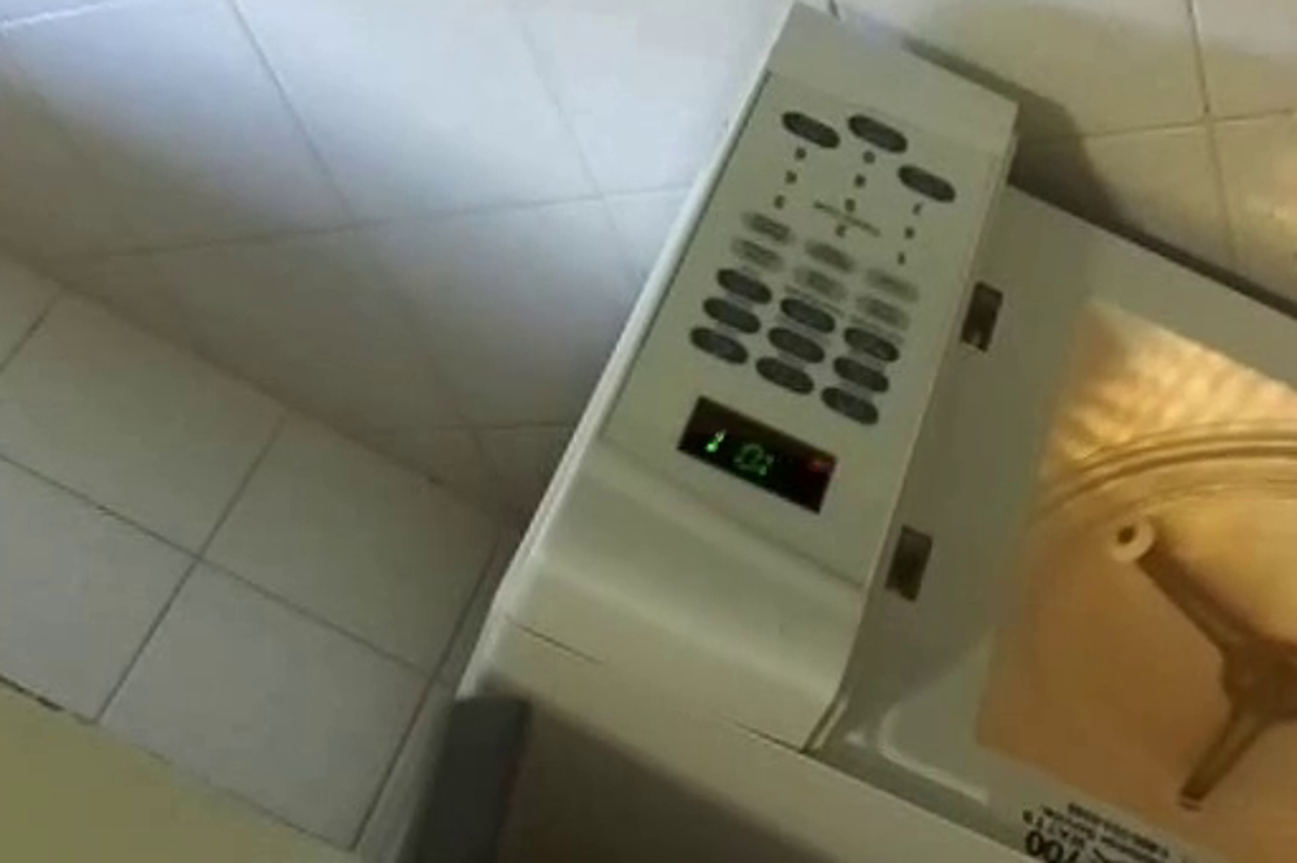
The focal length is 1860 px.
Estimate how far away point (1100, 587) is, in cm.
66.5
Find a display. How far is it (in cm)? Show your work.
Position in the image: (729, 440)
Endpoints: (689, 423), (827, 487)
Apparent span = √((827 - 689)² + (487 - 423)²) = 152 px
Physical span ≈ 3.8 cm
Depth = focal length · physical span / apparent span = 1860 · 3.8 / 152 = 46.5 cm
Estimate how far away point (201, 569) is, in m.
0.763
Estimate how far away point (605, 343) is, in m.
0.729
